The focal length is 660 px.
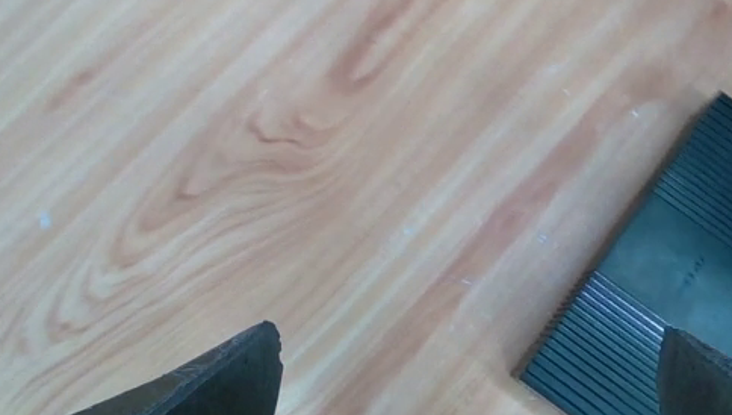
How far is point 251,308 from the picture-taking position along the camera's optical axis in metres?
0.276

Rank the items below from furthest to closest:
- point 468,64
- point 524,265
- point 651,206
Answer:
point 468,64
point 524,265
point 651,206

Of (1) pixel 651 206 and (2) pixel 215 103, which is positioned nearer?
(1) pixel 651 206

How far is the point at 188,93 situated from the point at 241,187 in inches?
1.87

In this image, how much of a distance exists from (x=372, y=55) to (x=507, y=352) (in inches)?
5.49

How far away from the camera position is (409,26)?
11.57 inches

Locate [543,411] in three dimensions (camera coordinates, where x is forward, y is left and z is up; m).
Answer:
(0.252, -0.072, -0.082)

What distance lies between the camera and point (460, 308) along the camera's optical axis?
26.5 cm

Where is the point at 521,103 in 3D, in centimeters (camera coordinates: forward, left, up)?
(28.0, -6.7, 4.5)

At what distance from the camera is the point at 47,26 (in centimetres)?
31.2

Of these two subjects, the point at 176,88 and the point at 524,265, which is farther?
the point at 176,88

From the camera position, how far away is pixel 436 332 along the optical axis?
0.264m

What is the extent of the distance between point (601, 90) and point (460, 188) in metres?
0.076

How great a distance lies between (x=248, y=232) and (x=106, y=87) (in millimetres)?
89

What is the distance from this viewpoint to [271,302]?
0.275 meters

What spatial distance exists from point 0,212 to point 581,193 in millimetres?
242

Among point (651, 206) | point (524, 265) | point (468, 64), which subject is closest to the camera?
point (651, 206)

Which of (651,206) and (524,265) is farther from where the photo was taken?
(524,265)

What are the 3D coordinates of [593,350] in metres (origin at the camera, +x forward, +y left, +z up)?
(0.230, -0.084, -0.053)

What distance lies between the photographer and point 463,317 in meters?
0.264

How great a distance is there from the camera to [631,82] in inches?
10.89

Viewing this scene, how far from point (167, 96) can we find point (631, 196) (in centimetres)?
20.2

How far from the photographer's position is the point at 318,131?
0.946 ft
